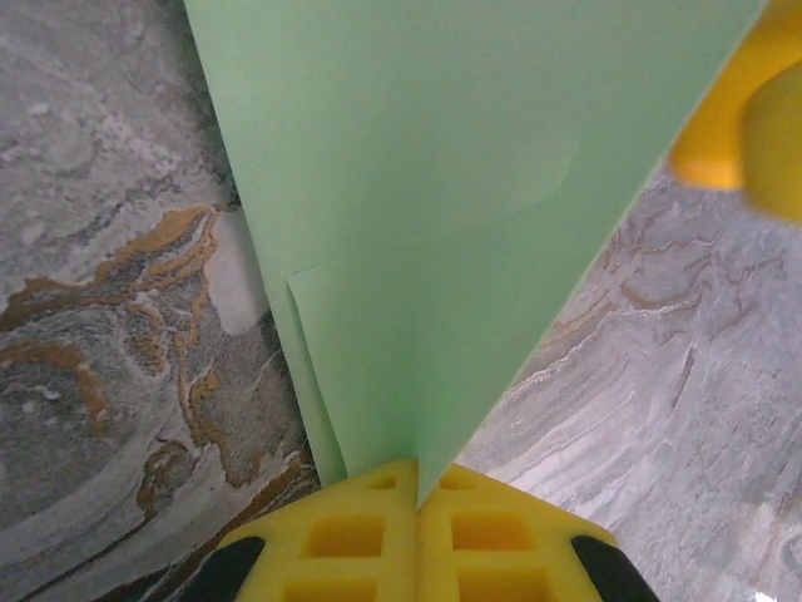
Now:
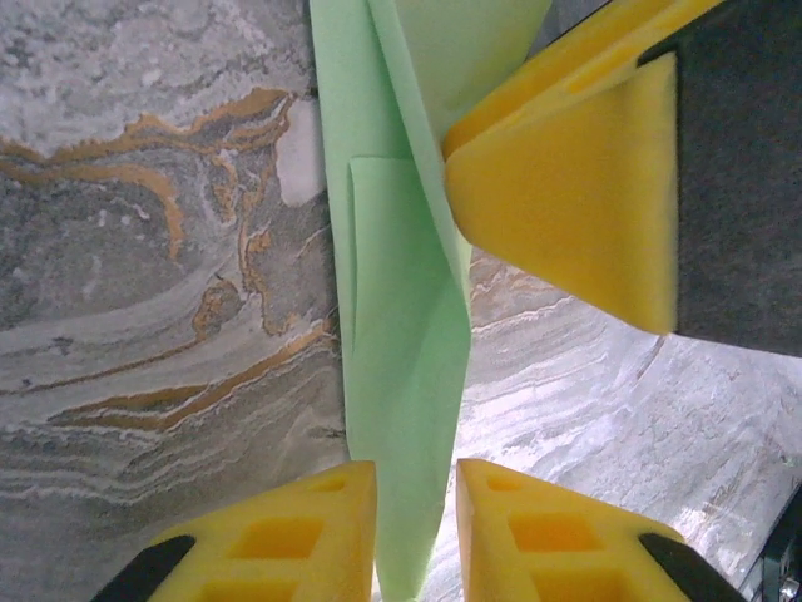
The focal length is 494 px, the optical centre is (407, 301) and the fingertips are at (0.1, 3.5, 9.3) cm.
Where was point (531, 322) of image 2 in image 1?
[544, 383]
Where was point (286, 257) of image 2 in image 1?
[240, 394]
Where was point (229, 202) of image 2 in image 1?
[159, 350]
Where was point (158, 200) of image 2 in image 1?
[67, 372]
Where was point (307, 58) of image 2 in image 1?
[225, 162]
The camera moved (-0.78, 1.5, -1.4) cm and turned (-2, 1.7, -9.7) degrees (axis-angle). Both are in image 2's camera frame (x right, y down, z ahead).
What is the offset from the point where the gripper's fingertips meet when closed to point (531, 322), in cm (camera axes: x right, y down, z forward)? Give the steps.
In image 1: (544, 383)
Lens distortion: small
With the camera's turn undone = (544, 383) rotated by (2, -1.7, 9.7) degrees = (514, 385)
Shift in y = 385 − 322 = 63 px
Pixels from centre = 385 − 301 = 84 px
Depth = (focal length × move down − pixels from centre × move ahead) / shift = (494 × 1.5 − 84 × (-1.4)) / 63 = (741 − (-117.6)) / 63 = 858.6 / 63 = 13.6 cm
Right of the camera = (x − centre x) × depth / focal length = (531 − 407) × 13.6 / 494 = 3.4 cm
Down from the camera = (y − centre y) × depth / focal length = (322 − 301) × 13.6 / 494 = 0.6 cm
Offset = (right, down, depth) − fingertips = (3.4, 0.6, 13.6) − (0.1, 3.5, 9.3) = (3.3, -2.9, 4.3) cm
Between the fingers? no
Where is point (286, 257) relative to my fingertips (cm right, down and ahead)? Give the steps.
In image 1: (240, 394)
Lens distortion: small
With the camera's turn undone = (240, 394) rotated by (2, -1.7, 9.7) degrees = (212, 346)
Shift in y = 346 − 257 = 89 px
Pixels from centre = 346 − 301 = 45 px
Depth = (focal length × move down − pixels from centre × move ahead) / shift = (494 × 1.5 − 45 × (-1.4)) / 89 = (741 − (-63)) / 89 = 804 / 89 = 9.0 cm
Right of the camera = (x − centre x) × depth / focal length = (286 − 407) × 9.0 / 494 = -2.2 cm
Down from the camera = (y − centre y) × depth / focal length = (257 − 301) × 9.0 / 494 = -0.8 cm
Offset = (right, down, depth) − fingertips = (-2.2, -0.8, 9.0) − (0.1, 3.5, 9.3) = (-2.3, -4.3, -0.3) cm
Between the fingers? no
